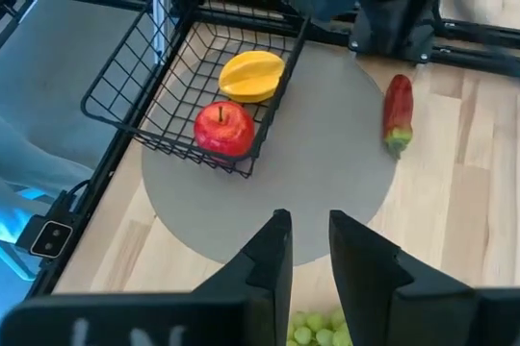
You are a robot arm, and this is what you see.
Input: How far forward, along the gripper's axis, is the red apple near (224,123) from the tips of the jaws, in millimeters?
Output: Around 298 millimeters forward.
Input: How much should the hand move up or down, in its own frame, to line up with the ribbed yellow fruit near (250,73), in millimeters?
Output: It's 33 millimeters up in the gripper's frame.
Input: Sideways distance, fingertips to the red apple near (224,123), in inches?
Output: Just about 3.4 inches left.
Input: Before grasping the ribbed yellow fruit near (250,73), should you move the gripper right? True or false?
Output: False
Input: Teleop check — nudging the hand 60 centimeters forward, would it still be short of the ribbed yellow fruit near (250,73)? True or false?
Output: False
